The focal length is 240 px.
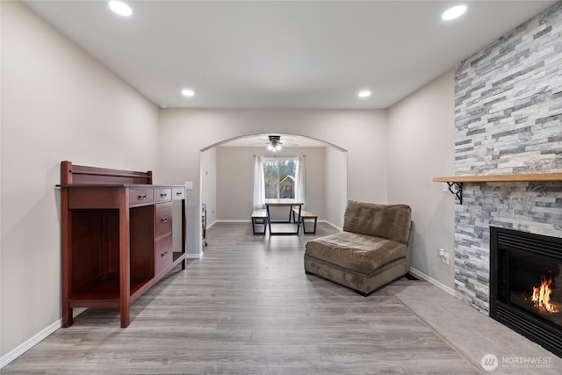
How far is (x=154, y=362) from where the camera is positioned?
62.8 inches

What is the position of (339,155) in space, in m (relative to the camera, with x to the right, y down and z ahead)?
(1.49, -0.81, 6.07)

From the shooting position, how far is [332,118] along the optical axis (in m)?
3.87

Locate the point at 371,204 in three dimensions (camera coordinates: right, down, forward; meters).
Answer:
(1.32, 0.24, 3.49)

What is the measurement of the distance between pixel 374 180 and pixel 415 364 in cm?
277

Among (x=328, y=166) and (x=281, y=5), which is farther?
(x=328, y=166)

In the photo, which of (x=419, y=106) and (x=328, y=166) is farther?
(x=328, y=166)

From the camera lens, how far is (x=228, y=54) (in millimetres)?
2234

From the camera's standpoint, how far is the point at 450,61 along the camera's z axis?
7.82 feet

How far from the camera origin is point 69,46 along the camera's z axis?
2.05 metres

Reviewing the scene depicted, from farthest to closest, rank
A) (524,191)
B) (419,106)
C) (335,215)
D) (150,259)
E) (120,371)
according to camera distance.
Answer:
(335,215) > (419,106) > (150,259) > (524,191) > (120,371)

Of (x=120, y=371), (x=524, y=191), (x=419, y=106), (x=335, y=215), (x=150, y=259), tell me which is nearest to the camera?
(x=120, y=371)

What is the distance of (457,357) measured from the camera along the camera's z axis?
1629mm

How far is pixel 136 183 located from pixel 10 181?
59.8 inches

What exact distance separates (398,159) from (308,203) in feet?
13.6

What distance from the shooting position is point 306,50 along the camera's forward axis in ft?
7.14

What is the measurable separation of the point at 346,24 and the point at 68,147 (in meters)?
2.52

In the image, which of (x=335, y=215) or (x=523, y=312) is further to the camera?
(x=335, y=215)

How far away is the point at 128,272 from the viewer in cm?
202

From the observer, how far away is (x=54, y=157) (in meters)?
1.92

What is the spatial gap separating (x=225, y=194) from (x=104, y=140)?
5.08 meters

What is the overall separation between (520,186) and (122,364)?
3.18 m

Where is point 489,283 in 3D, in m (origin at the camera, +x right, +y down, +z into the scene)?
(1.86, 0.85, 2.12)
